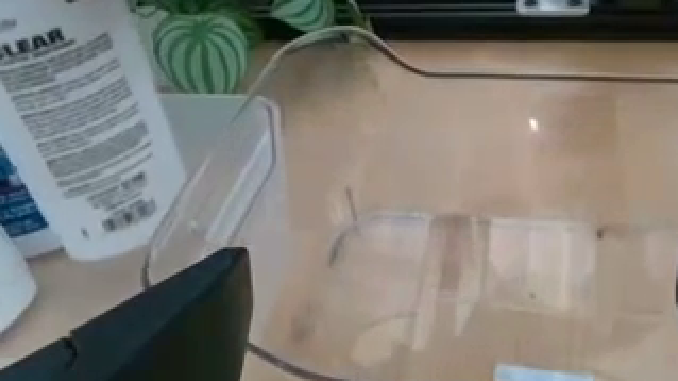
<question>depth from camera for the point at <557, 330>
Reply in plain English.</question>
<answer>About 0.298 m.</answer>
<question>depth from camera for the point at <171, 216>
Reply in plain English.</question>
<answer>About 0.238 m.</answer>
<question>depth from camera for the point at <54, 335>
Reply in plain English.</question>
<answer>About 0.348 m.</answer>
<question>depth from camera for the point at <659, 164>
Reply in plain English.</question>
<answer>About 0.363 m.</answer>
